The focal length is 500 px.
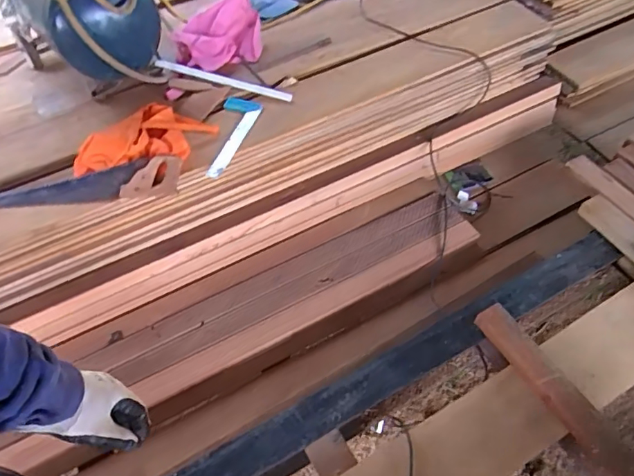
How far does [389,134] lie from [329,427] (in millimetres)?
895

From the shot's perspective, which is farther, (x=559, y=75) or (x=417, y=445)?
(x=559, y=75)

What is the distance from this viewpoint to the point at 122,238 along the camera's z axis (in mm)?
1356

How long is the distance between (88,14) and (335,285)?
100.7 cm

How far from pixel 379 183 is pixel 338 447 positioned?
0.83 metres

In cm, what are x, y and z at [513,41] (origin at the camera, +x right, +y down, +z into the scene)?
(62.8, -62.2, 164.2)

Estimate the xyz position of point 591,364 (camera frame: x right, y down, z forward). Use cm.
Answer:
(67.7, 31.1, 122.6)

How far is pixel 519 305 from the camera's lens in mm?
1355

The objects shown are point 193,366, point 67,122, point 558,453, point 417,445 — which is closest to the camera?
point 417,445

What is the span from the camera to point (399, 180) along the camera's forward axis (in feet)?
5.41

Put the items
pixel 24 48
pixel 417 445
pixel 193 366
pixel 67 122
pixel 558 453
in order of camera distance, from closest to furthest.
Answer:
pixel 417 445
pixel 193 366
pixel 67 122
pixel 24 48
pixel 558 453

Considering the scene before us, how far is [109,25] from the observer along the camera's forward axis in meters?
1.43

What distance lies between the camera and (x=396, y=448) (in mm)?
1079

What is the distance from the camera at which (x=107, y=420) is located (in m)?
0.51

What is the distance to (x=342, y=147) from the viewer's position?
60.58 inches

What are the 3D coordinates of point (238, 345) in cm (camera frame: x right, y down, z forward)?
(-22.0, 30.2, 140.1)

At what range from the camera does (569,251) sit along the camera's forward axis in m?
1.46

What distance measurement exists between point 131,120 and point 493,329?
111.5cm

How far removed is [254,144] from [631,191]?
3.717 ft

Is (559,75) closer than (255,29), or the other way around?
(255,29)

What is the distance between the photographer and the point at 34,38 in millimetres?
1699

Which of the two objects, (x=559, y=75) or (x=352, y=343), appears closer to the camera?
(x=352, y=343)

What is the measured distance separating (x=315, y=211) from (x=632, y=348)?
92.8 cm
